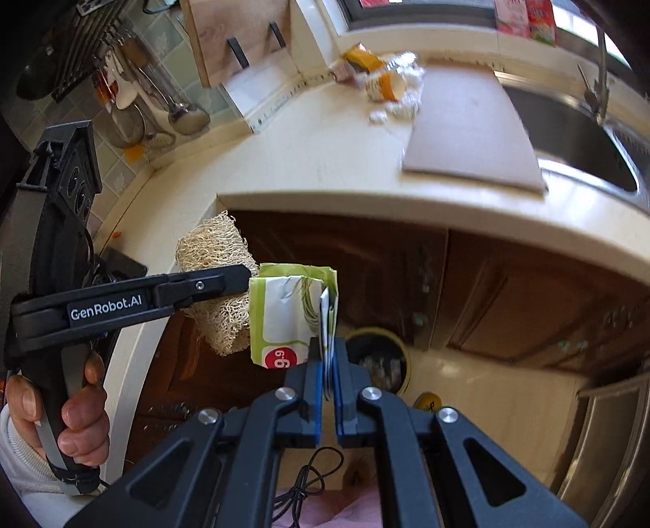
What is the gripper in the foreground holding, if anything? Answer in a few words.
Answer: A green-and-white packet
Compared with the point at (361,95), is the point at (473,274) farther from the camera? (yes/no)
Answer: No
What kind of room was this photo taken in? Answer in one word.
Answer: Kitchen
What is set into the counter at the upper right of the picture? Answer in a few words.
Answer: A metal sink
Which sits in front relative to the camera, the spot at (466,126) or the green-and-white packet at (284,317)?
Answer: Going with the green-and-white packet.
depth of the point at (292,307)
Measure in centimeters.
Answer: Approximately 12.7 centimetres.
From this vantage point, how far off is the round bin at (382,358) (centimeters)?
Answer: Around 83.7 centimetres.
